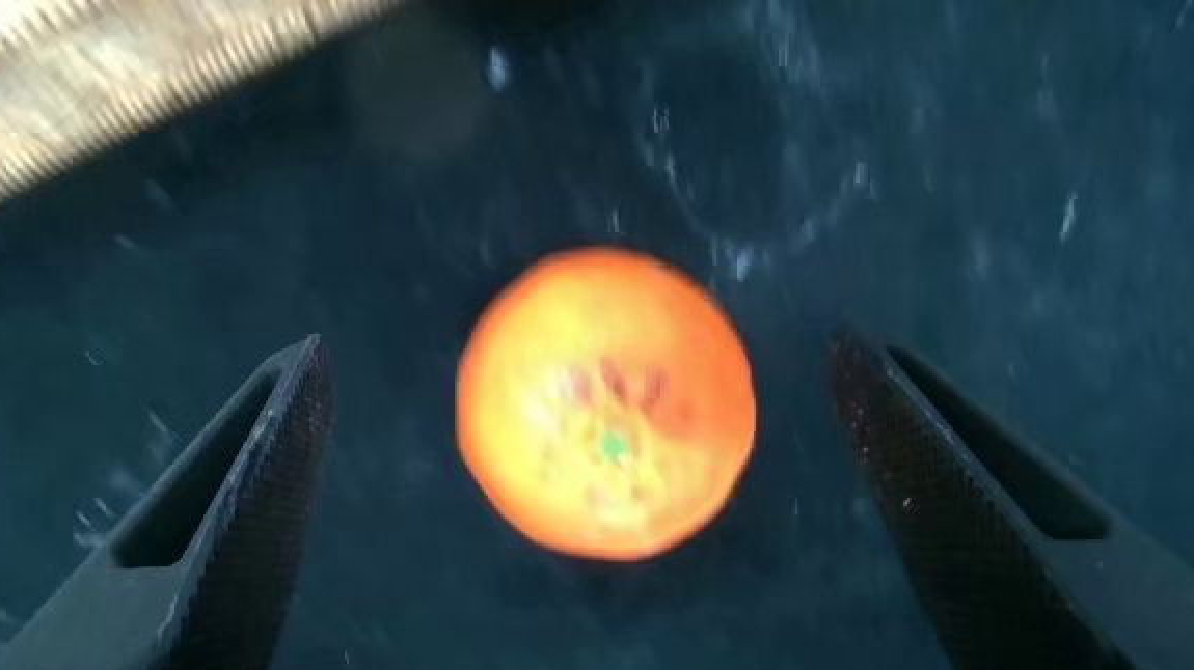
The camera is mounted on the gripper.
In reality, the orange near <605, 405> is 0.067 m wide.
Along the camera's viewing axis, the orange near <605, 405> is 0.135 m out.
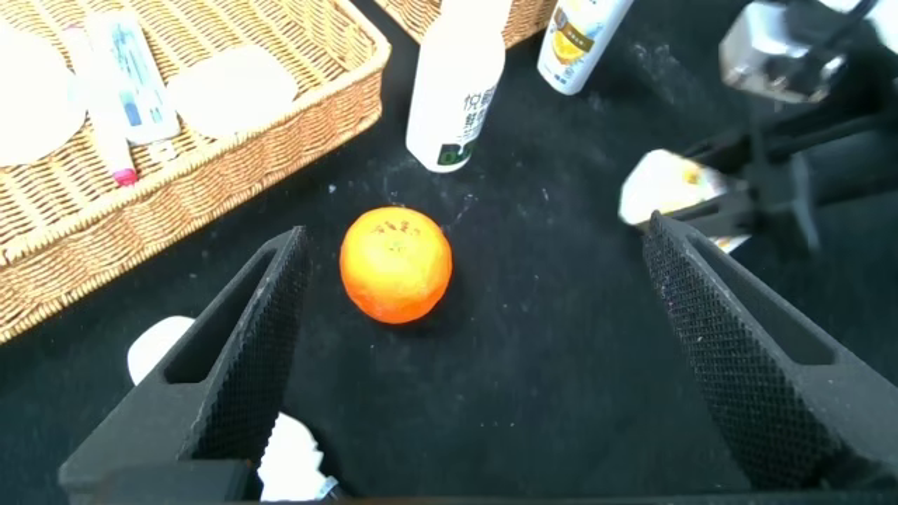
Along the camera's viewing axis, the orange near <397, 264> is 0.266 m out.
